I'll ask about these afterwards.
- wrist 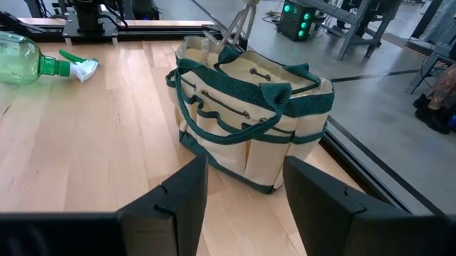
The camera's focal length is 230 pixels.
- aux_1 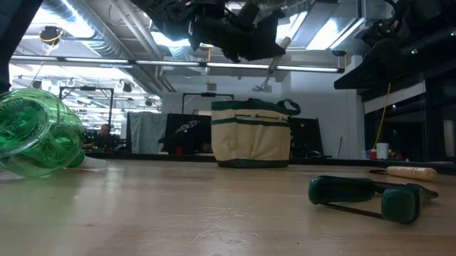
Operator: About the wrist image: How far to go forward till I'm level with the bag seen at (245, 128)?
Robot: 13.7 cm
